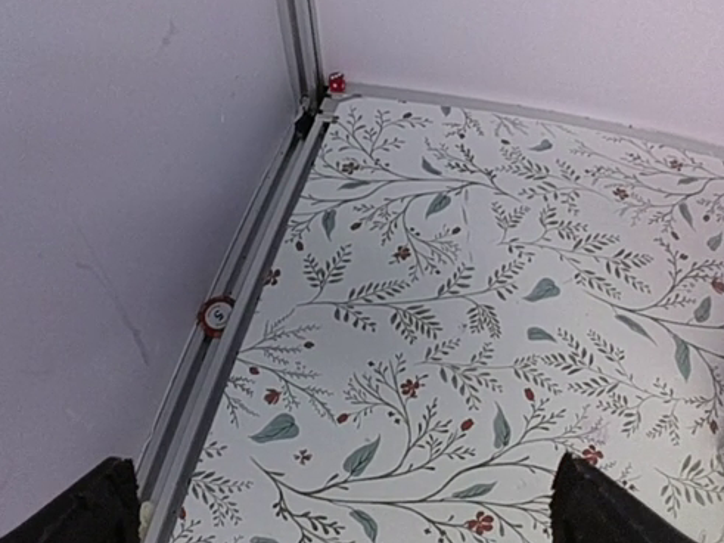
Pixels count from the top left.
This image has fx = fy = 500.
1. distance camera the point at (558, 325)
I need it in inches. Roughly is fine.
14
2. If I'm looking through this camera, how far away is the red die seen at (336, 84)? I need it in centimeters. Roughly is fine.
55
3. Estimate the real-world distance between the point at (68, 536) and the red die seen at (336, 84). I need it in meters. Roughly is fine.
0.55
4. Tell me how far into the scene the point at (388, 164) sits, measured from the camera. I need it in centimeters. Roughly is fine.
46
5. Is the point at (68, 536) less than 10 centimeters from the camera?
yes
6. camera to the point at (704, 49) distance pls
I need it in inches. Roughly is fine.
15
